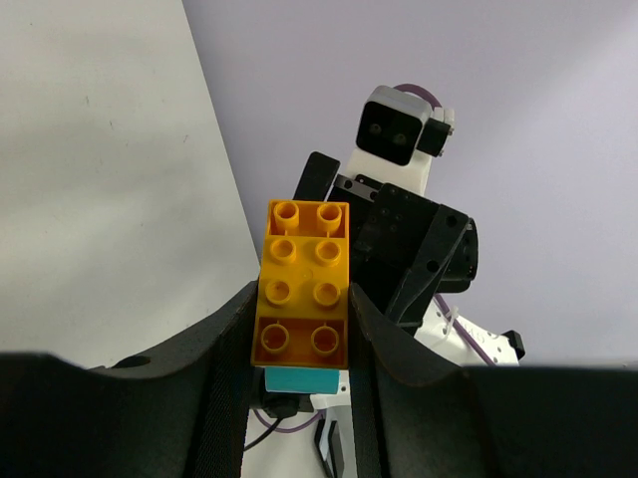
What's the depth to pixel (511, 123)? Approximately 65.1 centimeters.
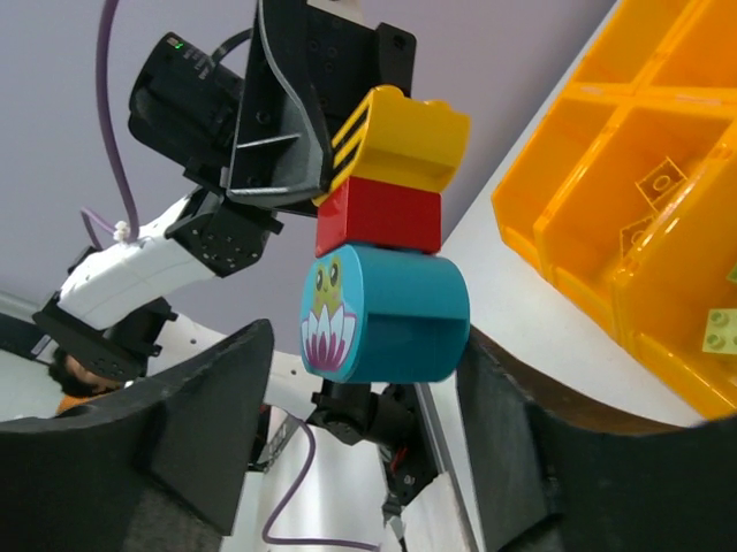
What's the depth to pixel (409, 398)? Approximately 62.0 centimeters.
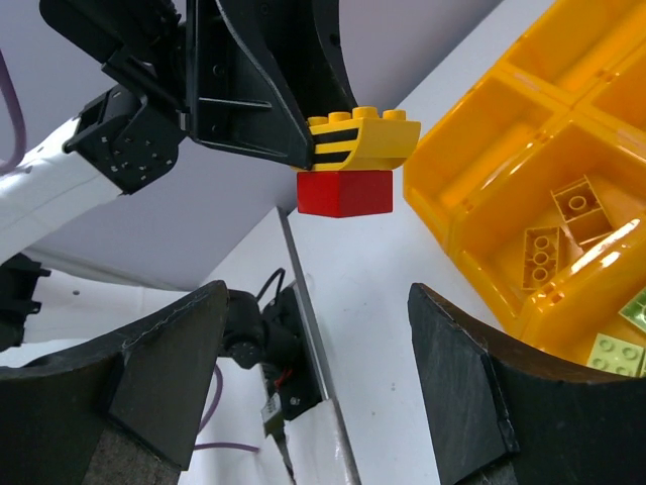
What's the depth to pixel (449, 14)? Approximately 61.4 centimeters.
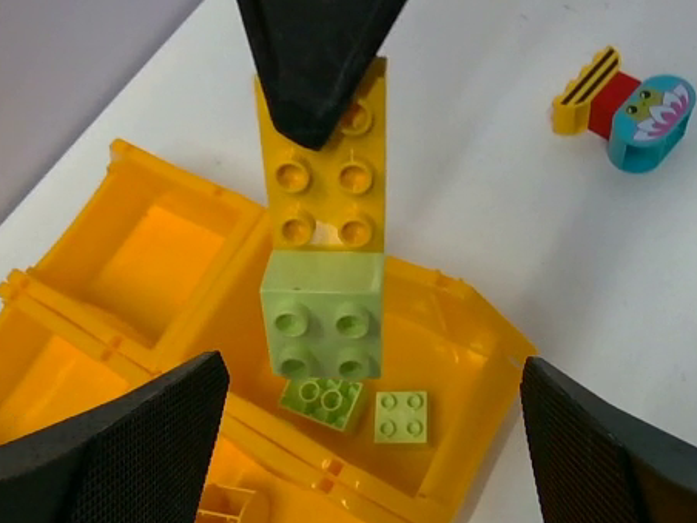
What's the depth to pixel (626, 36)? Approximately 46.0 centimeters.
